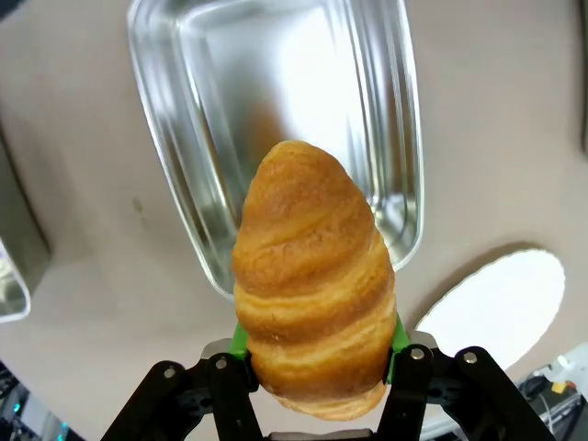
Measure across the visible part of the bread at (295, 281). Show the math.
Actual span ~ 5.2 cm
Opposite edges: (235, 285), (393, 276)
Apparent span = sqrt((393 - 235)**2 + (285 - 276)**2) = 158 px
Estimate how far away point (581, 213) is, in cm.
26.5
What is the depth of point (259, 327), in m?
0.102
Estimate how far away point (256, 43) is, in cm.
17.4
